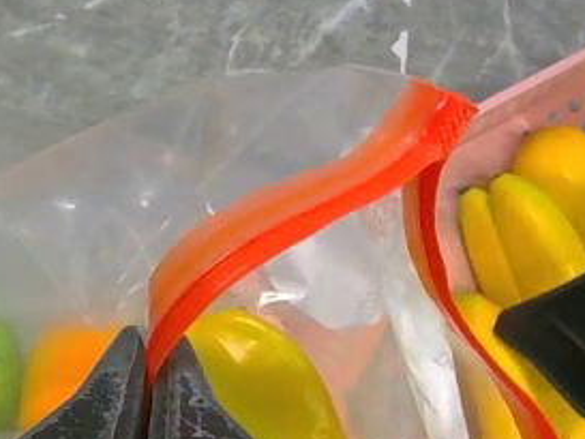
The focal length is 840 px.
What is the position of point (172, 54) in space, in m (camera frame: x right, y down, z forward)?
(-0.065, -0.089, 0.452)

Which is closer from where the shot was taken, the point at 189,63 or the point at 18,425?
the point at 18,425

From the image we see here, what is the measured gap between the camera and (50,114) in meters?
0.409

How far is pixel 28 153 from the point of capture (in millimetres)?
397

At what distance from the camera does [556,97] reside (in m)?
0.509

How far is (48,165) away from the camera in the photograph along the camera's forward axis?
393 mm

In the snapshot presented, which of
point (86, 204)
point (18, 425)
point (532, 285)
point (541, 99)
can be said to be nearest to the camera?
point (18, 425)

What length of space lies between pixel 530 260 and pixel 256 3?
0.209m

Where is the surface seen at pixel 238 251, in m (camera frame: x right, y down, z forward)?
(-0.008, 0.005, 0.126)

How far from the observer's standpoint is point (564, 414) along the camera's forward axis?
1.362ft

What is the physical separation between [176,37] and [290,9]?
78 millimetres

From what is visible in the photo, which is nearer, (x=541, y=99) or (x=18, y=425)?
(x=18, y=425)

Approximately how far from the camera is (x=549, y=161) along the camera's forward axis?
1.610 ft

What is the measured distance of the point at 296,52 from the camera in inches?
19.35

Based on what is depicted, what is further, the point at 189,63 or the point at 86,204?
the point at 189,63

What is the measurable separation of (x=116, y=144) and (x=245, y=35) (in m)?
0.112

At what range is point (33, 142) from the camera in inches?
15.75

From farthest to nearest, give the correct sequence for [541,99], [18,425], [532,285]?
[541,99] > [532,285] > [18,425]

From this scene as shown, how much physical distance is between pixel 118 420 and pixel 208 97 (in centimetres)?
35.9

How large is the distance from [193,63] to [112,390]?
358 mm

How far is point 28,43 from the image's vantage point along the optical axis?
415 millimetres

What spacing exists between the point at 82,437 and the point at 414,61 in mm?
461

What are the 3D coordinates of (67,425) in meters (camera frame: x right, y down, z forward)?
(-0.028, 0.026, 0.101)
